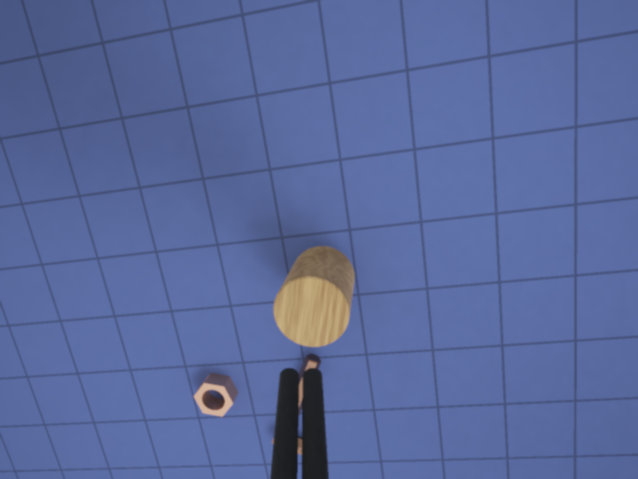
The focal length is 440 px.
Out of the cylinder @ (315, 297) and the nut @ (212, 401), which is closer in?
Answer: The cylinder.
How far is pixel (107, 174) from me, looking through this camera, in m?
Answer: 0.18 metres.
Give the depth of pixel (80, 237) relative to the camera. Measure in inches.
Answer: 8 inches.
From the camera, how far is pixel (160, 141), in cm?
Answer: 18 centimetres.
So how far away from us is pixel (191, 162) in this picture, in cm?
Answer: 18 centimetres.
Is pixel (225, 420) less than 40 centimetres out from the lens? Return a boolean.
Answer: True
